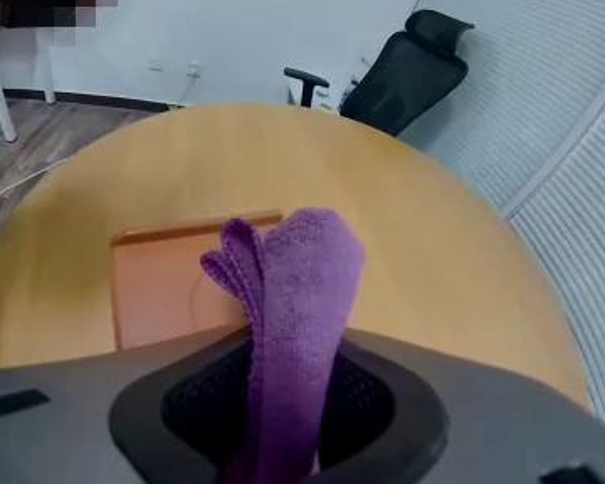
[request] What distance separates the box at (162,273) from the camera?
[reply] Around 6.7 in
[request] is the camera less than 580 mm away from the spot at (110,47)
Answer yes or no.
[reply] No
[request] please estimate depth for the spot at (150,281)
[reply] Around 6.5 in
